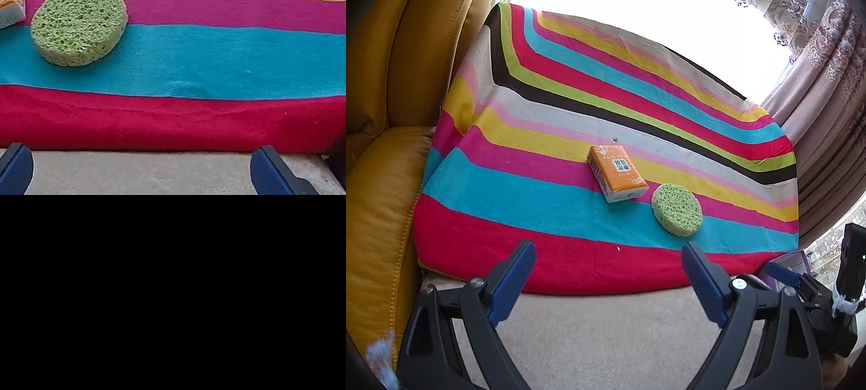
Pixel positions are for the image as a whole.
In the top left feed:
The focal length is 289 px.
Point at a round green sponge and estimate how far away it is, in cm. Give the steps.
Pixel: (79, 25)
Edge pixels: (36, 47), (124, 3)
Size in the image = sqrt((124 - 36)**2 + (47 - 3)**2) = 98 px
Actual size ~ 7.7 cm
Depth = focal length * actual size / size in the image = 289 * 7.7 / 98 = 22.7 cm
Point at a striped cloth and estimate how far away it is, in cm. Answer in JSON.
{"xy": [239, 50], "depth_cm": 20.7}
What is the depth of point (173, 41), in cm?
21.9
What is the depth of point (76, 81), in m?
0.21
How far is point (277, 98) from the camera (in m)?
0.18
